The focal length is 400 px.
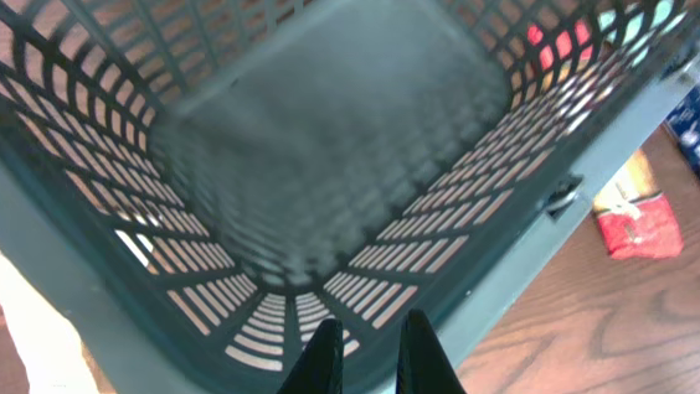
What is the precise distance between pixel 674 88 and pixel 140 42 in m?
0.339

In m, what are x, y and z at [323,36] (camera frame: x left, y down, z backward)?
(0.029, -0.174, -0.436)

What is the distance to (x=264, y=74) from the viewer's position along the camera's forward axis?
1.365ft

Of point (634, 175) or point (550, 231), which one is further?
point (634, 175)

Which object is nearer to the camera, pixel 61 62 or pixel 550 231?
pixel 550 231

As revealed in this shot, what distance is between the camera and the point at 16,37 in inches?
8.57

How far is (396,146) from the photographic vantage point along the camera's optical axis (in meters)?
0.423

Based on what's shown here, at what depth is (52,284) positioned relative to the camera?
5.01 inches

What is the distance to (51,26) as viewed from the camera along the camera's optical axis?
24.4cm

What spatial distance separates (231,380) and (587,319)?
0.445m

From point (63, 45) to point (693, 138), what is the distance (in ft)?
2.135

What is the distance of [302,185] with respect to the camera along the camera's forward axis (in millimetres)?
399

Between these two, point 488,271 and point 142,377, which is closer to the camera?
point 142,377

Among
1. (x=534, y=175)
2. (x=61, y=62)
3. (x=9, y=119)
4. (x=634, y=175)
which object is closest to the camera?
(x=9, y=119)

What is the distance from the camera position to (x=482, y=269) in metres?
0.156

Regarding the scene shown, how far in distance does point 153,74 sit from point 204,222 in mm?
135

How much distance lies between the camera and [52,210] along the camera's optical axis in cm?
13.5

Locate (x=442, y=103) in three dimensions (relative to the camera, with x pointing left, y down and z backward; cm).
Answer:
(-10.1, -10.2, -44.1)

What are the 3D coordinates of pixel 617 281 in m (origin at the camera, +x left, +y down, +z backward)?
(-0.311, 0.099, -0.467)

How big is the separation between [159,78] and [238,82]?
0.081 metres

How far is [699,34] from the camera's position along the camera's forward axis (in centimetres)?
19.6

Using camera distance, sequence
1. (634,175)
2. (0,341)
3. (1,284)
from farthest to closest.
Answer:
1. (634,175)
2. (0,341)
3. (1,284)

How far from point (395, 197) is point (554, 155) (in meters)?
0.223
